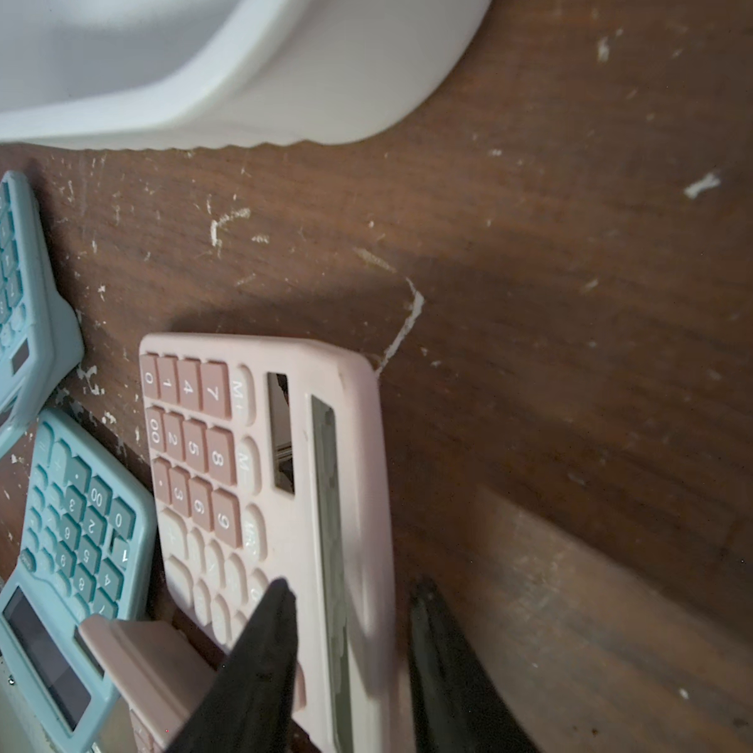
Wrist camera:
<question>Is the separation between the pale pink plastic calculator @ (263,411) and the tool tip below 23 millimetres?</question>
<answer>no</answer>
<question>Tell me which way, left or right, the TCP should go for the teal calculator @ (28,349).</question>
<answer>left</answer>
